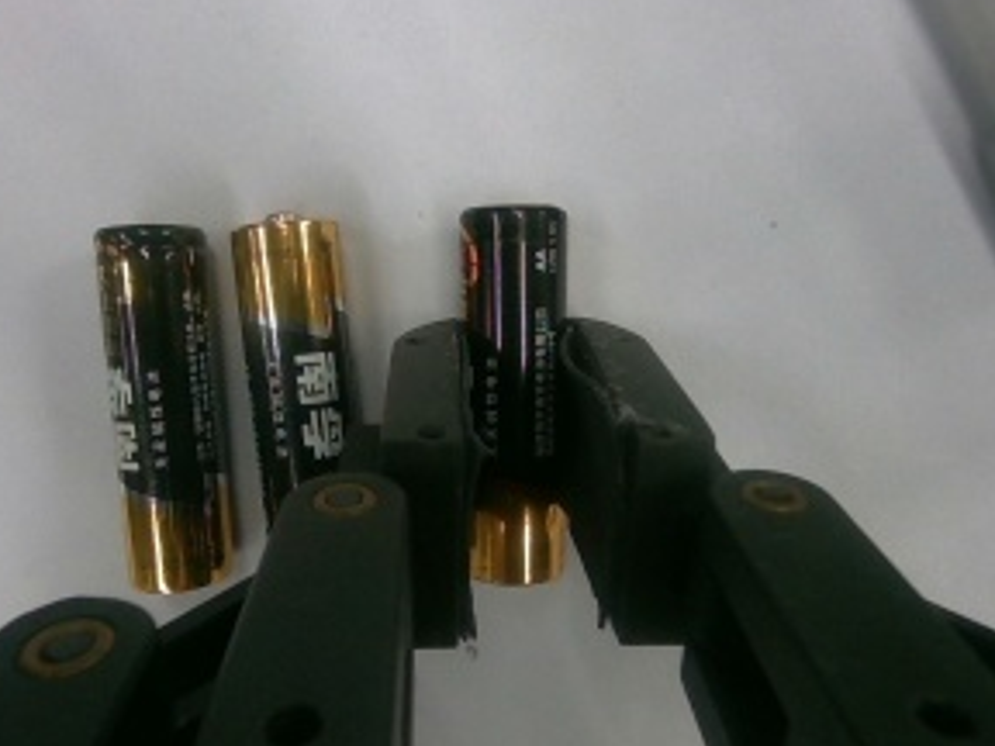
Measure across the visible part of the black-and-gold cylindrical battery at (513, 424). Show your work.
True size ≈ 4.5 cm
Edges: (513, 205), (513, 581)
Size in pixels = 581 - 205 = 376 px
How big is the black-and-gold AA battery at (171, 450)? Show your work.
True size ≈ 4.9 cm
Edges: (149, 227), (185, 588)
Size in pixels = √((185 - 149)² + (588 - 227)²) = 363 px
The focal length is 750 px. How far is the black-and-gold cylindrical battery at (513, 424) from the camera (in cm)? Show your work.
Distance = focal length × true size / size in pixels = 750 × 4.5 / 376 = 9.0 cm
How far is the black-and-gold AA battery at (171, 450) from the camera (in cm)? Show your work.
Distance = focal length × true size / size in pixels = 750 × 4.9 / 363 = 10.1 cm
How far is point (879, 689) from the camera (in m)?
0.051
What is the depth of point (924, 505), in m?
0.108
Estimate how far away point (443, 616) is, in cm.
7.7
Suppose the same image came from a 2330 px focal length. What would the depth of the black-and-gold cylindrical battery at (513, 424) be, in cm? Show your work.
Distance = focal length × true size / size in pixels = 2330 × 4.5 / 376 = 27.9 cm
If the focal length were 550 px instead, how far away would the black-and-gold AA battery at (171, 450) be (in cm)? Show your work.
Distance = focal length × true size / size in pixels = 550 × 4.9 / 363 = 7.4 cm
